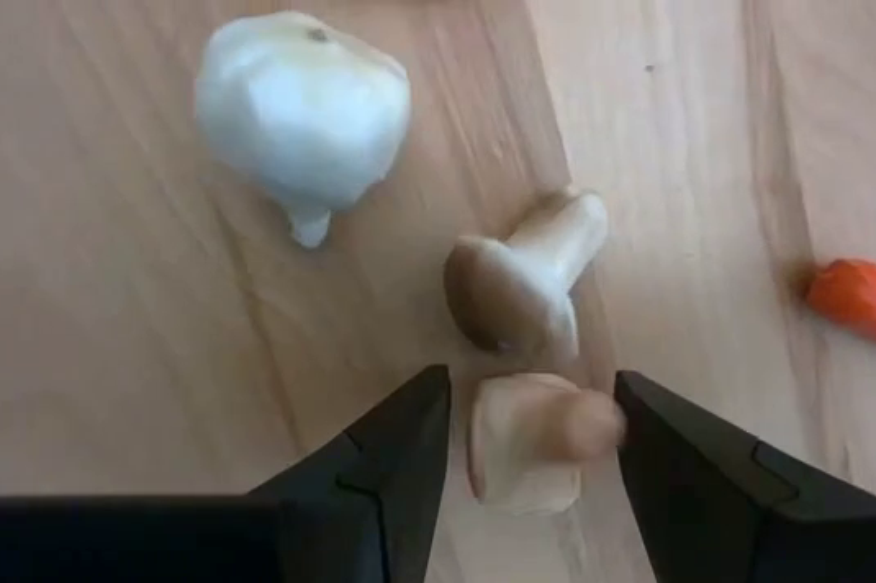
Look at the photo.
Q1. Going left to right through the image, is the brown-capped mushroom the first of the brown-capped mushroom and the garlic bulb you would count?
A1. no

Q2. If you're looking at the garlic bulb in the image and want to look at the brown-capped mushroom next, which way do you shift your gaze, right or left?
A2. right

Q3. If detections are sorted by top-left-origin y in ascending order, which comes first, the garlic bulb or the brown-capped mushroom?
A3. the garlic bulb

